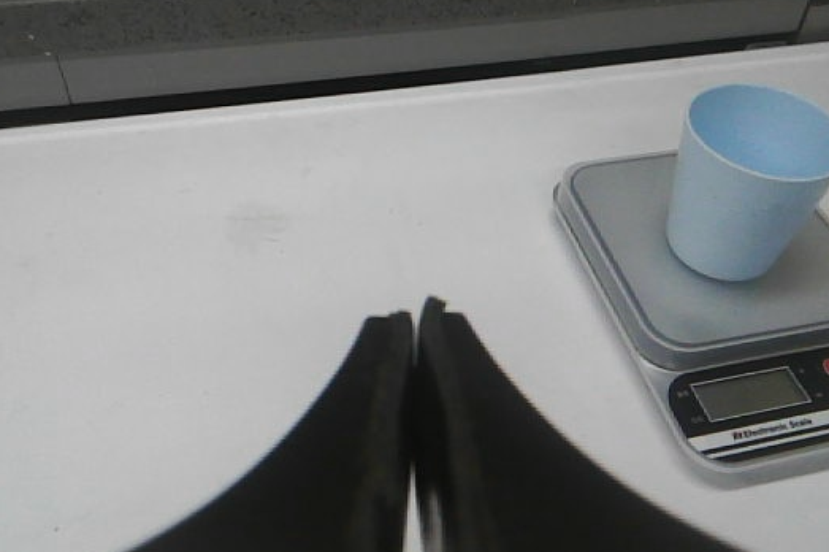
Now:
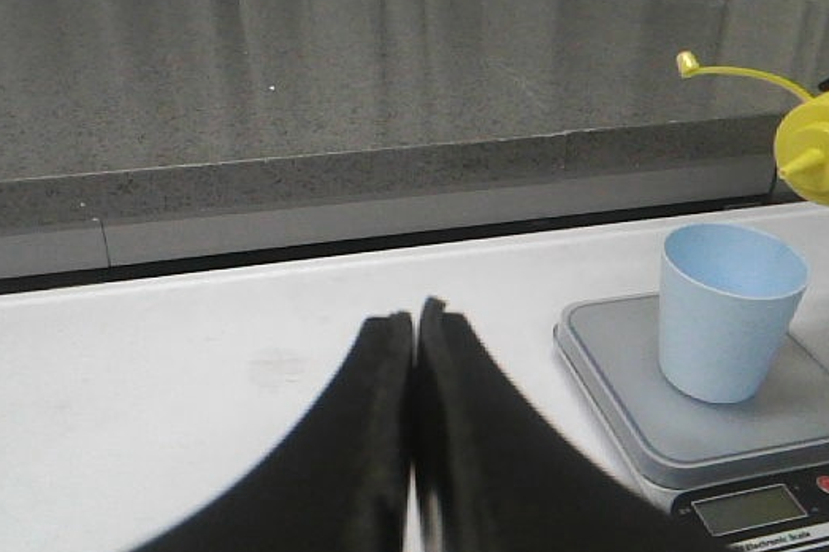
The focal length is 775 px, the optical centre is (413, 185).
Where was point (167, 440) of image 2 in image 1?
[139, 302]
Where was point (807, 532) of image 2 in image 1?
[809, 419]
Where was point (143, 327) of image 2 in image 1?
[110, 175]
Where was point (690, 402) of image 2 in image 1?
[697, 278]
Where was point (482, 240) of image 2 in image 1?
[480, 81]
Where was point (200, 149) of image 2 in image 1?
out of view
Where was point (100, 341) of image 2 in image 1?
[64, 190]
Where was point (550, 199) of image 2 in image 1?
[558, 36]
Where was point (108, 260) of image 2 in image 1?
[68, 98]
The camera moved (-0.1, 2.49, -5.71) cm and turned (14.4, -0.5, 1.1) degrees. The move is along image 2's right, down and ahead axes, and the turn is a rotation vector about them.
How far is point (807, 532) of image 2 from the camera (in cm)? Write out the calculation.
Match in image 1: (809, 419)
Lens distortion: small
With the camera's turn undone = (809, 419) rotated by (-14.4, 0.5, -1.1) degrees = (872, 647)
Shift in y = 647 - 532 = 115 px
Pixels from centre = 647 - 185 = 462 px
Depth = (focal length * move down - pixels from centre * move ahead) / shift = (775 * 2.49 - 462 * (-5.71)) / 115 = (1929.75 - (-2638.02)) / 115 = 4567.77 / 115 = 39.7 cm
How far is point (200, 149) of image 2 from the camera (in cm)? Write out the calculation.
Match in image 1: out of view, so can't triangulate
Depth ≈ 61.2 cm
